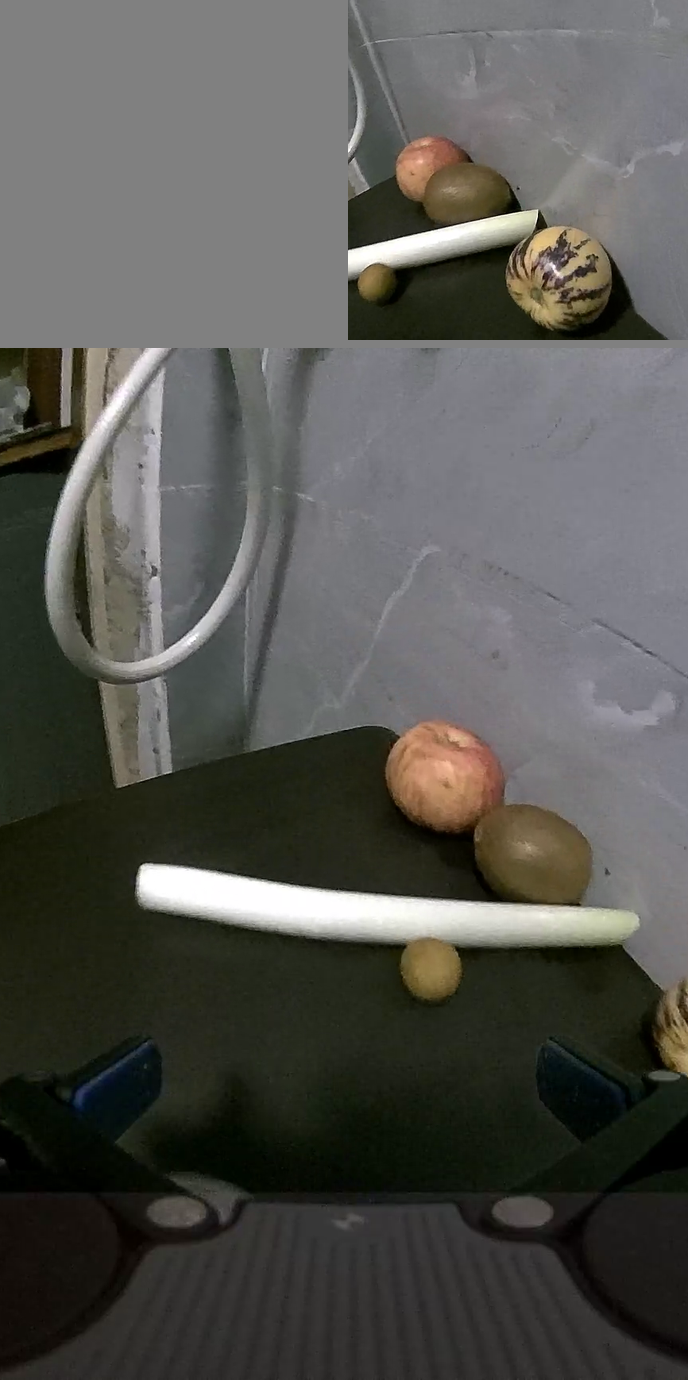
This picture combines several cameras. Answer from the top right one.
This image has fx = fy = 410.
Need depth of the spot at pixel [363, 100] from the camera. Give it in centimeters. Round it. 56 cm
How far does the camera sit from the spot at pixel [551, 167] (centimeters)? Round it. 23 cm
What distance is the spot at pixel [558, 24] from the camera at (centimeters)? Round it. 16 cm
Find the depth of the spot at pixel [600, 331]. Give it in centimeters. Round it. 20 cm
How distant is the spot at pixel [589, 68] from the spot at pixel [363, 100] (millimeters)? 480 mm
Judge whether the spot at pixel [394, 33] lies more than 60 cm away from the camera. no
